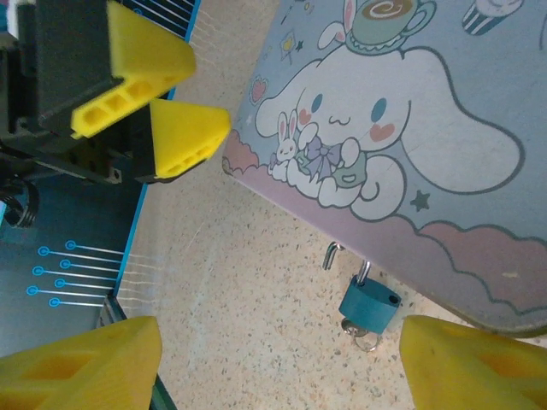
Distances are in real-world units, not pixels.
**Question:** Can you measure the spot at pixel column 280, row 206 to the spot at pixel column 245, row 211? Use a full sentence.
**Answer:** Taking depth into account, the spot at pixel column 280, row 206 and the spot at pixel column 245, row 211 are 17.3 cm apart.

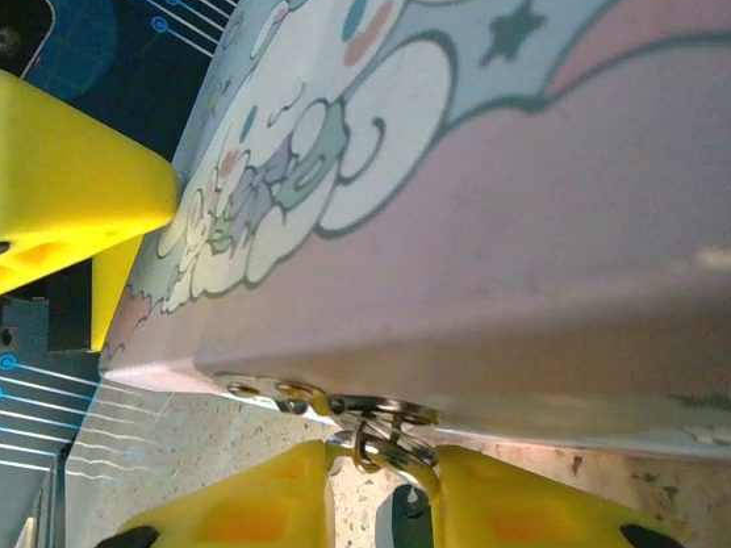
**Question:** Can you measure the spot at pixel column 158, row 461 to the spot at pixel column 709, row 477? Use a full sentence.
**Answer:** Taking depth into account, the spot at pixel column 158, row 461 and the spot at pixel column 709, row 477 are 29.8 cm apart.

